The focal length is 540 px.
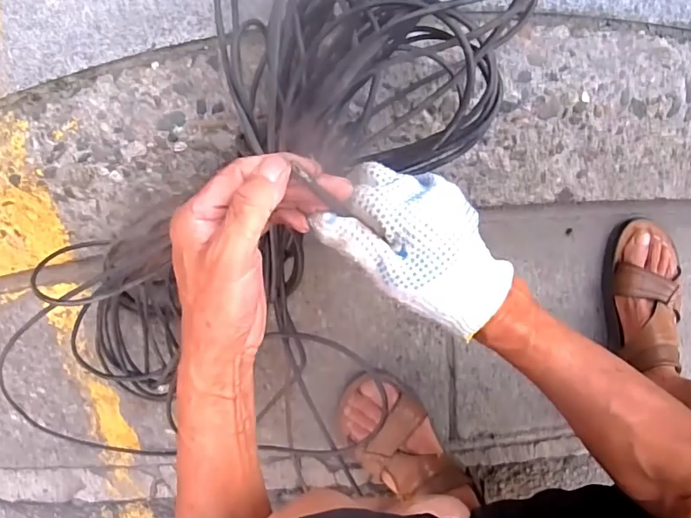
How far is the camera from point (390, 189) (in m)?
0.367

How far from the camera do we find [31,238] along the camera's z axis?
1.848 ft

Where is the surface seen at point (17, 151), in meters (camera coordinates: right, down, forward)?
(-0.350, -0.128, 0.494)

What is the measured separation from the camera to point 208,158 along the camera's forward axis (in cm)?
51.8

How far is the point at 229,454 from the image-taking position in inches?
13.68

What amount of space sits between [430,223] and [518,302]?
0.090 m

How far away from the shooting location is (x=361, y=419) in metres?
0.616

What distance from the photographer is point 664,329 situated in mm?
551

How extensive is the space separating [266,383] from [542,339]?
37.4 centimetres

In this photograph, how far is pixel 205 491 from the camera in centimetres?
33.7

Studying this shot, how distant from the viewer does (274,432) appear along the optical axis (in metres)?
0.655

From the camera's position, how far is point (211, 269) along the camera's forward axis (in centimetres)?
31.0

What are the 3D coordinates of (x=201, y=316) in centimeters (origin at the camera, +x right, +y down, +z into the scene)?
(-8.8, 3.4, 31.8)

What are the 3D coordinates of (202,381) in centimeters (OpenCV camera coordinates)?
(-9.2, 7.7, 32.9)
